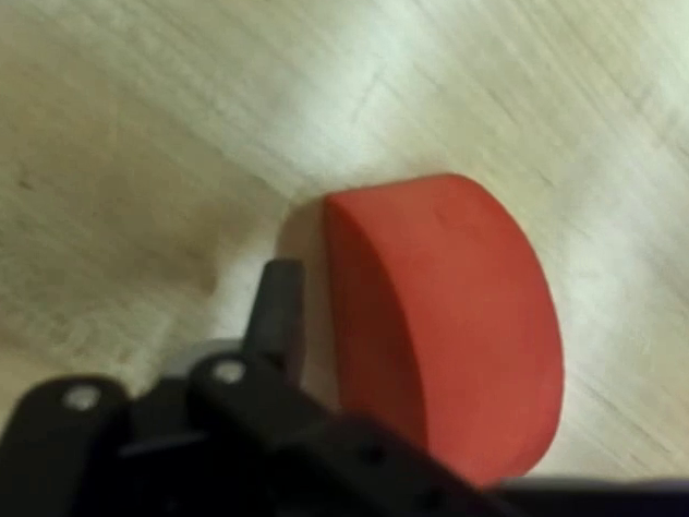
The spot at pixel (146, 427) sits 11.1 centimeters from the camera.
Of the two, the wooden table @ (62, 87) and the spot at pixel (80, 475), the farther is the wooden table @ (62, 87).
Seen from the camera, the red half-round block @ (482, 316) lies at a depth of 16.8 centimeters.
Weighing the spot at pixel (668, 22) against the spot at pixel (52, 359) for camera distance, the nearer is the spot at pixel (52, 359).
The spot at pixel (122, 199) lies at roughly 16.9 centimeters from the camera.
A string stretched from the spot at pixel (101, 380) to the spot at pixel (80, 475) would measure 2.0 centimeters.
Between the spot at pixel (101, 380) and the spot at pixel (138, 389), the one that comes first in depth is the spot at pixel (101, 380).
